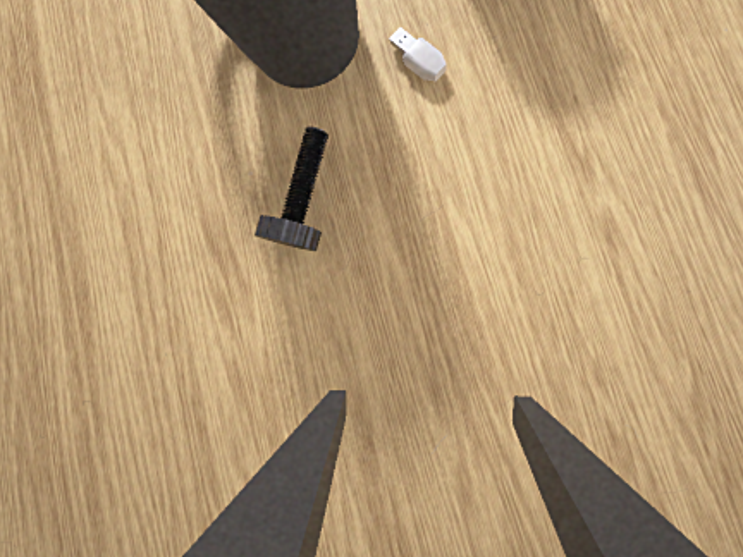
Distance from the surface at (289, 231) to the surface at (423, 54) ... 4.3 inches
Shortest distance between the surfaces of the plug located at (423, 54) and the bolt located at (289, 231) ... 2.2 inches
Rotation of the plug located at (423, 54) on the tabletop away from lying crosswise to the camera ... 43°
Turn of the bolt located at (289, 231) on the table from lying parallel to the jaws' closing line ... 78°
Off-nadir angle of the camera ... 9°
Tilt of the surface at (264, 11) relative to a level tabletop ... 87°
